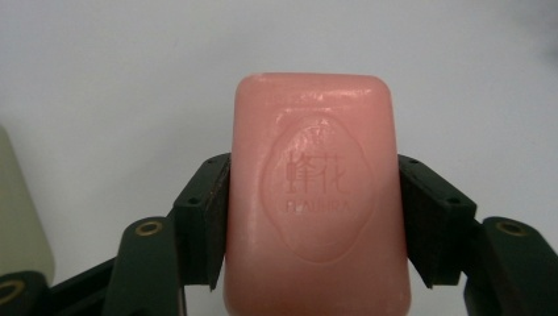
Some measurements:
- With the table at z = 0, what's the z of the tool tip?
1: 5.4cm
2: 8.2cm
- 1: 5.4cm
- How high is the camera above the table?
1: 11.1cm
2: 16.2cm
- 2: 16.2cm
